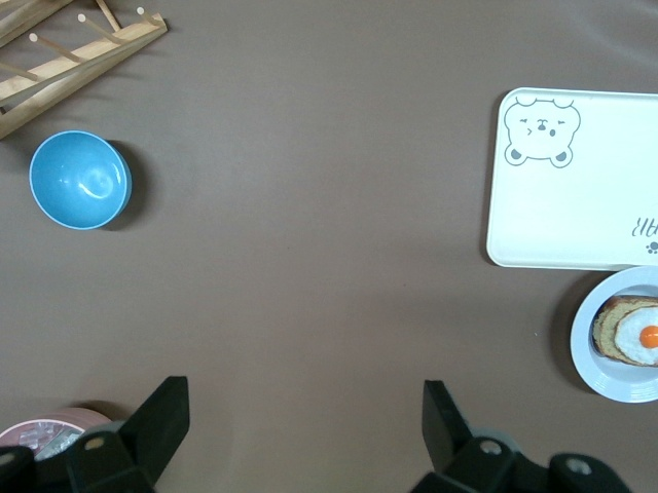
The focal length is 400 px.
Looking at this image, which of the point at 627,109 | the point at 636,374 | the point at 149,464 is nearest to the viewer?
the point at 149,464

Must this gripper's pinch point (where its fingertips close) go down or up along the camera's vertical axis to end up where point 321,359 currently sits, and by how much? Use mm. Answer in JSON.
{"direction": "down", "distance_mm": 112}

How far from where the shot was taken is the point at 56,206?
566mm

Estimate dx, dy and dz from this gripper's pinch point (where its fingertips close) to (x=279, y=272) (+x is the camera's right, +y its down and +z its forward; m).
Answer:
(-0.072, -0.029, 0.456)

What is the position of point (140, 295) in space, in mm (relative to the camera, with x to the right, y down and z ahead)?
(-301, 69, 622)

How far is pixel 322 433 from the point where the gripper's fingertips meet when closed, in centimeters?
54.6

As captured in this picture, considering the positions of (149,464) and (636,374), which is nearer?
(149,464)

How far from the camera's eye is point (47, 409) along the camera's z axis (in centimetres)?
64.4

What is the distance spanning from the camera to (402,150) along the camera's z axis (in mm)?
599

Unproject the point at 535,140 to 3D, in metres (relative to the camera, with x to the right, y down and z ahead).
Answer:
(0.306, -0.167, 0.596)

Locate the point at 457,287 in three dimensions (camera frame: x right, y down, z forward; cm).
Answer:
(19.6, 5.7, 62.6)

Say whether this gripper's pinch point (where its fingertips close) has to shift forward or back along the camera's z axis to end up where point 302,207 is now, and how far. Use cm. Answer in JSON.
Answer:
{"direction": "forward", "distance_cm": 44.3}

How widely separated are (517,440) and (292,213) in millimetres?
529

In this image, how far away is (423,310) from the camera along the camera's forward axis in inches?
24.82

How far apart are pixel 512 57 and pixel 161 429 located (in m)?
0.654

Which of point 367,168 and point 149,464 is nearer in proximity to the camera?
point 149,464

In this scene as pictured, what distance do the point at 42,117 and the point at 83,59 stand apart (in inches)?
4.82

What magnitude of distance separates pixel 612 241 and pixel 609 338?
15.0 centimetres

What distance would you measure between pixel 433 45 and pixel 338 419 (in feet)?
1.962

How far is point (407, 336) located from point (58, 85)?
635mm

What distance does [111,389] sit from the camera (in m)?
0.641

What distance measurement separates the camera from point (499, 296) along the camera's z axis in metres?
0.629

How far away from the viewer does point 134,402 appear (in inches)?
25.36

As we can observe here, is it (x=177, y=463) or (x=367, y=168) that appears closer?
(x=367, y=168)

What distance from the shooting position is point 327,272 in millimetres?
621

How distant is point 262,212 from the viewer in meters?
0.608

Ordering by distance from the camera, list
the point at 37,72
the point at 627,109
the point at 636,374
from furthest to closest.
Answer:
the point at 636,374 > the point at 627,109 > the point at 37,72
